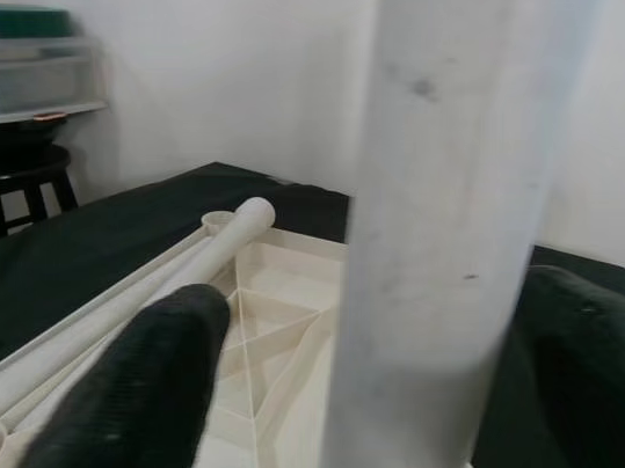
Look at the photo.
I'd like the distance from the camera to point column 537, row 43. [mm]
60 mm.
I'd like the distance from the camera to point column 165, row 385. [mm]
69 mm.
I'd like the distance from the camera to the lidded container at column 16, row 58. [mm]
857 mm.
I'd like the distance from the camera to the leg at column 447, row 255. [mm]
69 mm.
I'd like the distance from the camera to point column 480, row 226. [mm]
68 mm.
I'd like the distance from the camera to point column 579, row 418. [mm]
68 mm.
